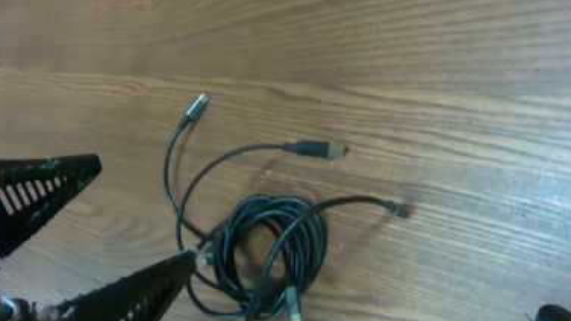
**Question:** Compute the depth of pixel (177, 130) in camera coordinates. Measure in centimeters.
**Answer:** 52.2

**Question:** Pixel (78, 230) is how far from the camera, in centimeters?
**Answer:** 61.1

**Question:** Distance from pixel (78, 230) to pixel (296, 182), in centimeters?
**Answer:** 32.6

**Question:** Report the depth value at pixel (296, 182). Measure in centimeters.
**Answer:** 43.4

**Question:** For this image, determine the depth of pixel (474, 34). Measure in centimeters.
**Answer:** 35.9

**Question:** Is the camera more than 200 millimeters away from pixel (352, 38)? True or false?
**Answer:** True.

